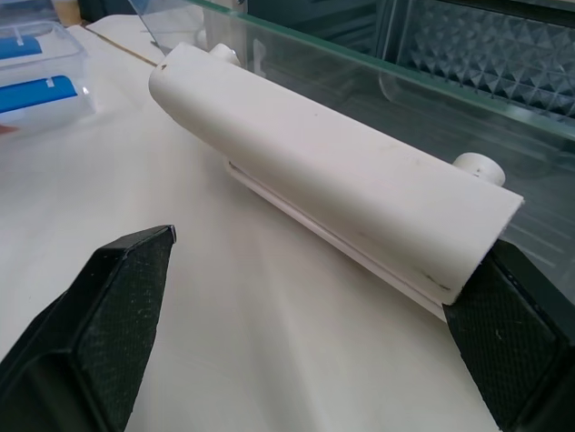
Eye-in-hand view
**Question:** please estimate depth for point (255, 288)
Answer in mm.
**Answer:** Somewhere near 218mm.

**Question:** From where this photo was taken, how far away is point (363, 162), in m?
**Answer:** Roughly 0.085m.

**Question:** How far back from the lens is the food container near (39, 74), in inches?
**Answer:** Somewhere near 12.4in.

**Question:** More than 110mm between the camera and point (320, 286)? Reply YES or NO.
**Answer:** YES

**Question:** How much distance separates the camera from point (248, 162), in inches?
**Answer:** It's 4.2in away.

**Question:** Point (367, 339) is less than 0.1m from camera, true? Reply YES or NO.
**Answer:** NO

